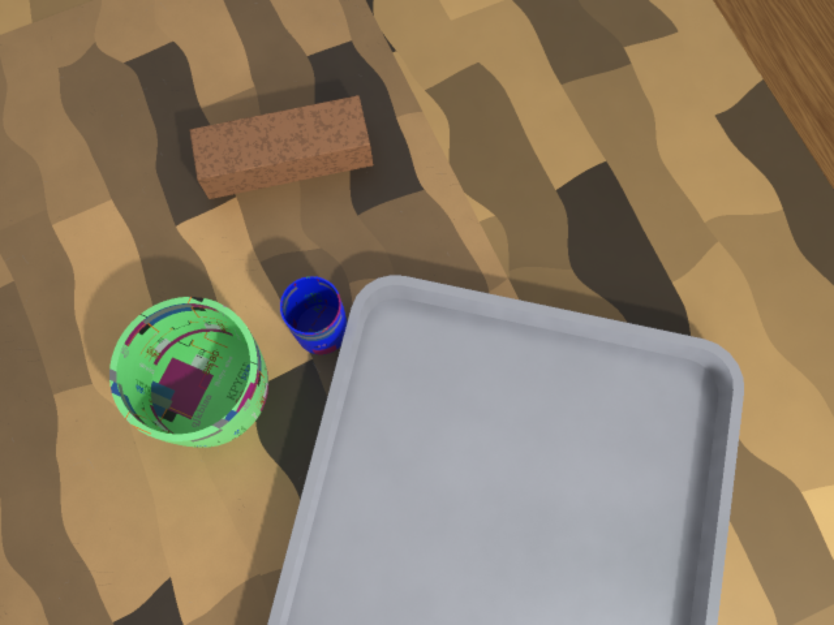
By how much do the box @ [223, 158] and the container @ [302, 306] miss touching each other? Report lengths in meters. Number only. 0.091
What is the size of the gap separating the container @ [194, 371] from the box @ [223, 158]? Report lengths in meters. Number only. 0.089
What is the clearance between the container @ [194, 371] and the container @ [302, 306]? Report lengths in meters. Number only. 0.021
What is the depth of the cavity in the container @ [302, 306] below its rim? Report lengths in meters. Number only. 0.050
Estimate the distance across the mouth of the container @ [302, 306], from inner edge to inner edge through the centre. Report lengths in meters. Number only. 0.034
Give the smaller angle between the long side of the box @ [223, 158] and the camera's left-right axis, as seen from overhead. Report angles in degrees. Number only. 12
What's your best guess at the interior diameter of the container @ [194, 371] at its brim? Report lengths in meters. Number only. 0.078
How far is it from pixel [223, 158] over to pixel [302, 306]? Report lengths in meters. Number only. 0.112
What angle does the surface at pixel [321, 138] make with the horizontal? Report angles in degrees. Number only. 0
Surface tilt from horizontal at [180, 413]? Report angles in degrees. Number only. 0
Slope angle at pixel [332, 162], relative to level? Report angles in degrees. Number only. 90
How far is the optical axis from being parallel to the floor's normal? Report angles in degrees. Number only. 17
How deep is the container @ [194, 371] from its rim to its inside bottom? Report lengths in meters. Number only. 0.051
